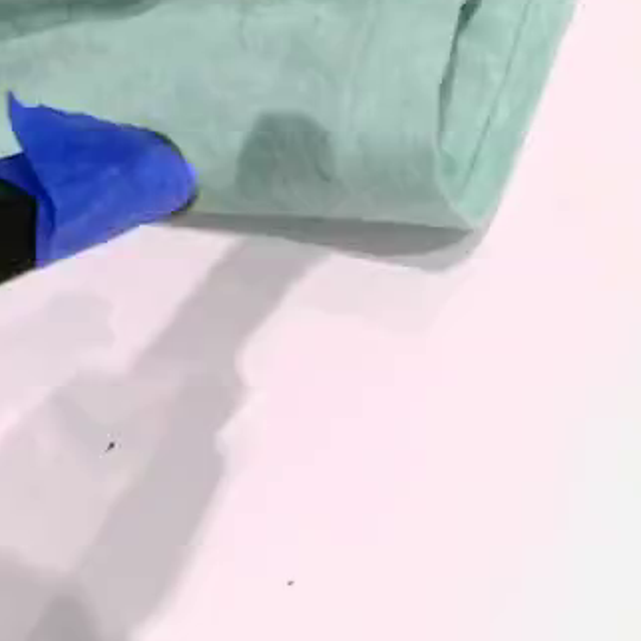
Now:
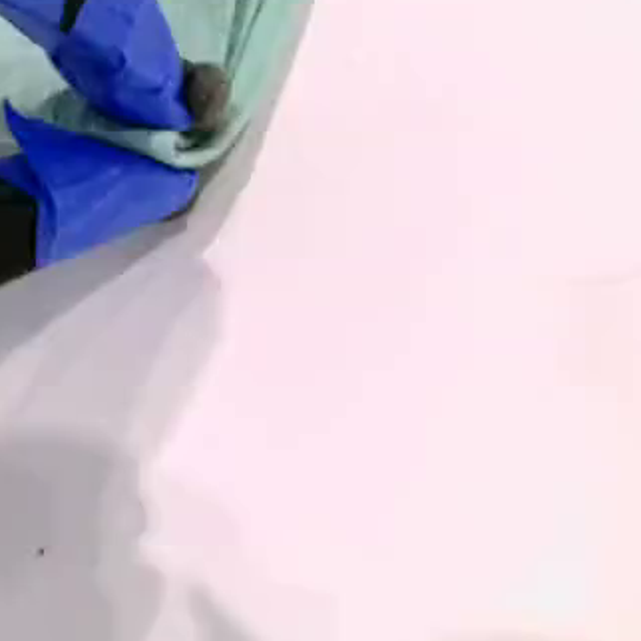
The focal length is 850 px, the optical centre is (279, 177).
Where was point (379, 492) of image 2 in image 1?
[539, 531]
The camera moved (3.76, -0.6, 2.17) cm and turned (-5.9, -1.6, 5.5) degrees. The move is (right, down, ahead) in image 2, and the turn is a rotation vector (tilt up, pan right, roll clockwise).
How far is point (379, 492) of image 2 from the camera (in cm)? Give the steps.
Match in image 1: (539, 531)
Lens distortion: too large to triangulate
Estimated depth ≈ 12.7 cm
